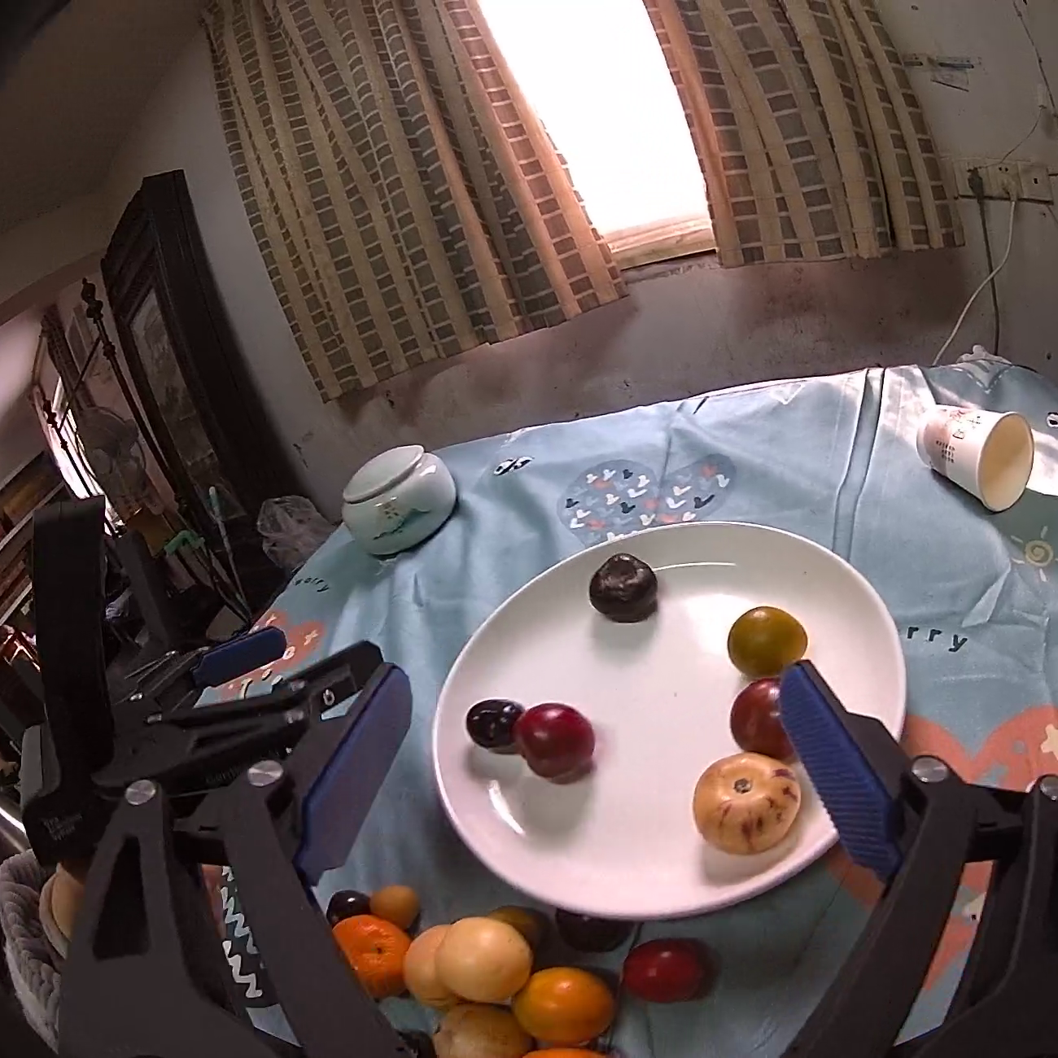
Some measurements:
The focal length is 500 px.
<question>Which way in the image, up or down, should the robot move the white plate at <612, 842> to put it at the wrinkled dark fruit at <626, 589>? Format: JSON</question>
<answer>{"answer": "up"}</answer>
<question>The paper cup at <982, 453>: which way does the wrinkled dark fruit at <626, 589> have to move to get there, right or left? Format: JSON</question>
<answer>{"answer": "right"}</answer>
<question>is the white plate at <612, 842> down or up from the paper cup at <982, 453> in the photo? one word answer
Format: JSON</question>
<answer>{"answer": "down"}</answer>
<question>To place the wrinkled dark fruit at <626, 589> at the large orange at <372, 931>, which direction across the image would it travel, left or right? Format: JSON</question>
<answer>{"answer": "left"}</answer>
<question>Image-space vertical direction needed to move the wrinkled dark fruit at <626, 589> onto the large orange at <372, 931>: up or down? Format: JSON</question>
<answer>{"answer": "down"}</answer>
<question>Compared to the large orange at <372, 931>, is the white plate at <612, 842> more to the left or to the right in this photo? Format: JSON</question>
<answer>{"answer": "right"}</answer>
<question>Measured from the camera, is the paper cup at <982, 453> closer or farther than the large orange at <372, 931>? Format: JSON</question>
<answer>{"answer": "farther"}</answer>
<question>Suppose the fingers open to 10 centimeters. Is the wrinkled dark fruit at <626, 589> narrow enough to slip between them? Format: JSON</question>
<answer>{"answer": true}</answer>
